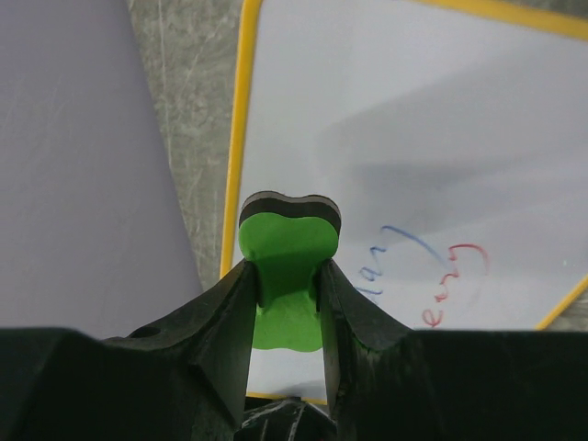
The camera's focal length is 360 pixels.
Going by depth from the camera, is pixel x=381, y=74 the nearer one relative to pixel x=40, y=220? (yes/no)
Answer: yes
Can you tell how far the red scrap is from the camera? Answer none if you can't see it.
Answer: none
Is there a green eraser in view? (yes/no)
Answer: yes
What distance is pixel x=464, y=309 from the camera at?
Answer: around 0.233 meters
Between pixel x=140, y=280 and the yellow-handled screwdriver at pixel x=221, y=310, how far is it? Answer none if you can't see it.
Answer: none
